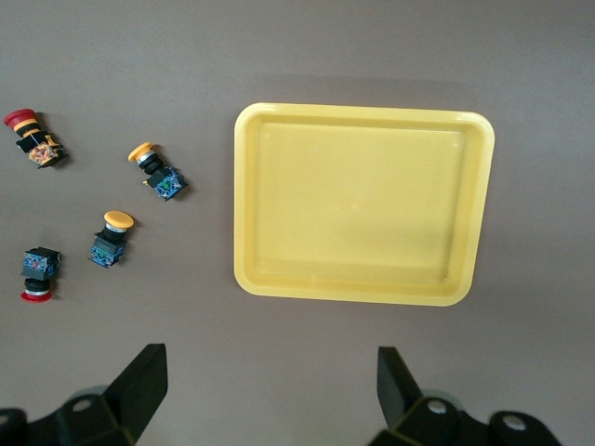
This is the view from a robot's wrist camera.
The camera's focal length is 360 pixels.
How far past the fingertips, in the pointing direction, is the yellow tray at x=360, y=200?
34.8 cm along the approach axis.
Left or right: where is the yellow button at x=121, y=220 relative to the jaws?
It's left for the yellow button at x=121, y=220.
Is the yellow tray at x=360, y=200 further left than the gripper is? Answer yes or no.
no
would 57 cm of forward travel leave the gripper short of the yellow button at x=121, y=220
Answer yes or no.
no
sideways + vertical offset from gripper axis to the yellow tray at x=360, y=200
Move 9.9 cm right and 5.4 cm up.
